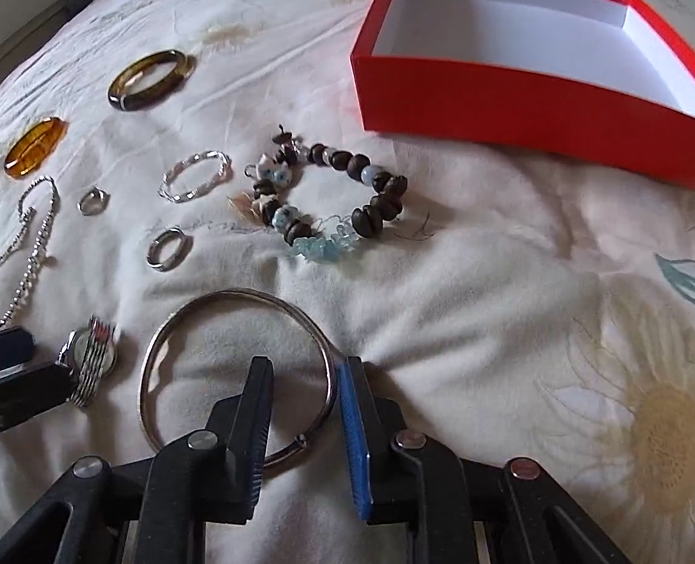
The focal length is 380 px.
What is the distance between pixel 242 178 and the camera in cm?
16.9

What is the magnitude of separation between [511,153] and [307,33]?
7.11 inches

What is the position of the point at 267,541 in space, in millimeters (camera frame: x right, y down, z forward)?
(-20, 71, 83)

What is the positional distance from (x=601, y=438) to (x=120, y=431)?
153 millimetres

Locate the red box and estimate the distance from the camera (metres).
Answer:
(541, 101), 0.117 metres

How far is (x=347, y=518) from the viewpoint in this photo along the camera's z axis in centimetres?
8.4

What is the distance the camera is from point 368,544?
0.263ft

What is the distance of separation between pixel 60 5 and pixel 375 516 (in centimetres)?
221.3

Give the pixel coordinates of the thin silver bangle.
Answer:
(175, 333)

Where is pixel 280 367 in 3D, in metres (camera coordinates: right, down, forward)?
(-0.020, 0.026, 0.111)

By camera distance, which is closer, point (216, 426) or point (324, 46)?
point (216, 426)

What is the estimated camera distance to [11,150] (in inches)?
9.76

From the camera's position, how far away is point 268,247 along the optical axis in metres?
0.14

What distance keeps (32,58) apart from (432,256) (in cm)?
118.9

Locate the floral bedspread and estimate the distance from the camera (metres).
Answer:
(511, 284), 0.109 metres

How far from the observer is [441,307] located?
10.8 cm

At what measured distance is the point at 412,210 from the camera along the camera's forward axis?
135 mm

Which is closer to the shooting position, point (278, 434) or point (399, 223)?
point (278, 434)

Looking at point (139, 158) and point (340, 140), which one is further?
point (139, 158)

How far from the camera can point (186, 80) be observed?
236 mm
